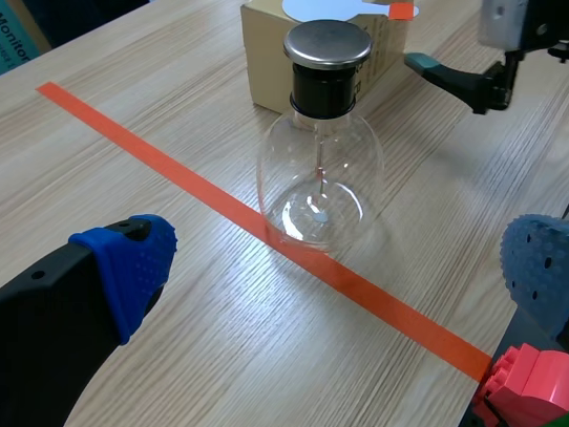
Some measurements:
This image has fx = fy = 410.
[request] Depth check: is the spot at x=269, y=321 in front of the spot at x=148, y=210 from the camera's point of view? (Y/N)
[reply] Y
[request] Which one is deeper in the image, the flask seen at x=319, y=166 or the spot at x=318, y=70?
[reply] Farther: the flask seen at x=319, y=166
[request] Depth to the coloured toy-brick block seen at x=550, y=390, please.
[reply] 8.2 inches or so.
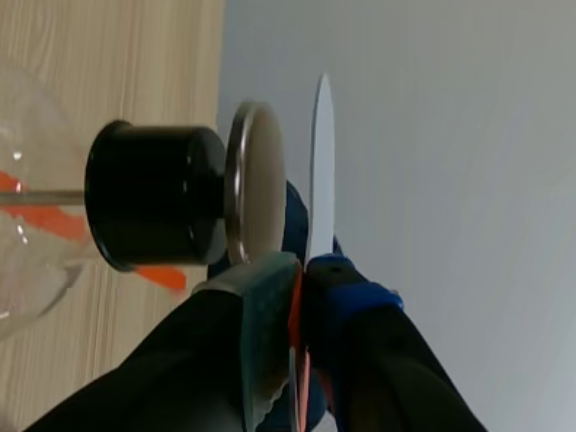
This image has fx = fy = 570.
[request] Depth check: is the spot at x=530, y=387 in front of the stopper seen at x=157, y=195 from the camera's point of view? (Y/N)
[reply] N
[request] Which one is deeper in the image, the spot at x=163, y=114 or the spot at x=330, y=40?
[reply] Farther: the spot at x=330, y=40
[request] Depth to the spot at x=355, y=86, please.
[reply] 40.8 inches or so.
